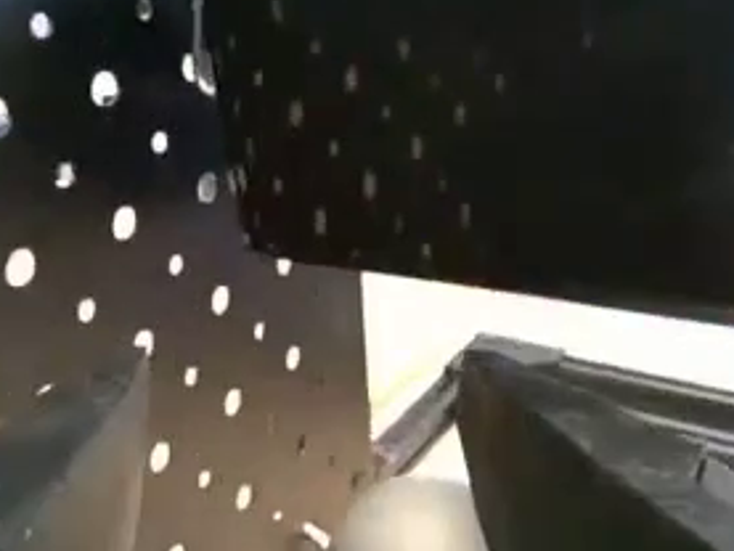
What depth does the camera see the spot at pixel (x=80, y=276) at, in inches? approx. 5.8 inches
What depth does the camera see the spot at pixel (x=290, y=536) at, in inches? approx. 8.7 inches
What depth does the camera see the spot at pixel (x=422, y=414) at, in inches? approx. 20.6 inches
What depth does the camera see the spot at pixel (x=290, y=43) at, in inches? approx. 5.7 inches
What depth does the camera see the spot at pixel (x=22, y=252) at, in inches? approx. 5.4 inches
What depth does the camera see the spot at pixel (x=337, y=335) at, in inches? approx. 9.0 inches
